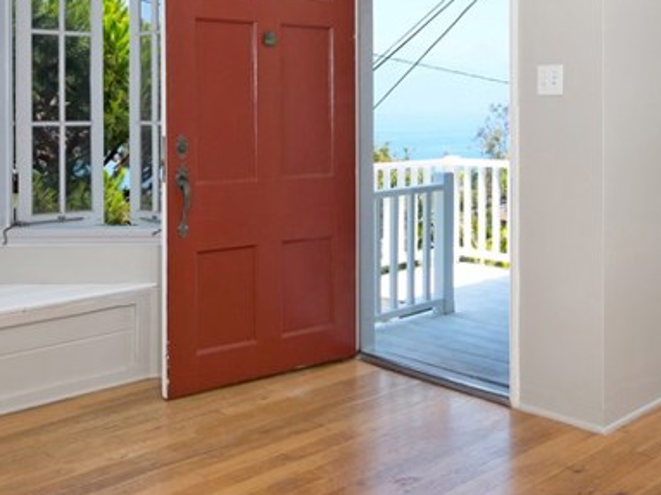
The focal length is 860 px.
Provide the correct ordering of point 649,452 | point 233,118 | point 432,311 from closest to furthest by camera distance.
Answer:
point 649,452 → point 233,118 → point 432,311

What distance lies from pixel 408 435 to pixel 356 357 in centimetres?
106

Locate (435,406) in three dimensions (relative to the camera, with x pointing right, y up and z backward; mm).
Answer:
(453, -648, -3713)

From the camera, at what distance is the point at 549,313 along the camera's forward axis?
3.54 m

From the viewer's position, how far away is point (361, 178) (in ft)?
14.3

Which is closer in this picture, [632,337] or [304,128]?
[632,337]

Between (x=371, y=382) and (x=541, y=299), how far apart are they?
3.04ft

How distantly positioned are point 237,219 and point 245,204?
8cm

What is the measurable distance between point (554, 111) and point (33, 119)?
2.43 metres

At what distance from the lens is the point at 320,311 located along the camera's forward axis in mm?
4266

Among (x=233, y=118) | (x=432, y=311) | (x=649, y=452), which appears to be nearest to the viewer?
(x=649, y=452)

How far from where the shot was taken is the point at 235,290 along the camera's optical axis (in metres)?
3.98

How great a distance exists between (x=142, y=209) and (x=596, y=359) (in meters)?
2.24

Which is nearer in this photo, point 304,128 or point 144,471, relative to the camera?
point 144,471

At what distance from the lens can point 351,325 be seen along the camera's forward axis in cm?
441

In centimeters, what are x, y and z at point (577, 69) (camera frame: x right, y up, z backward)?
(98, 70, -328)

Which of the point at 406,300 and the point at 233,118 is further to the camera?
the point at 406,300

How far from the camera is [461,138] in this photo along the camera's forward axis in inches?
320

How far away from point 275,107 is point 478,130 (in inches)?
190

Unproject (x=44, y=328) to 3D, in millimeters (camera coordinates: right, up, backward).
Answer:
(-1185, -316, -3837)

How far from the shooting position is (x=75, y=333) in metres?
3.93

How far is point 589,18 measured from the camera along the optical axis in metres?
3.20

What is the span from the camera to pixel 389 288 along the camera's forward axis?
5.36 m
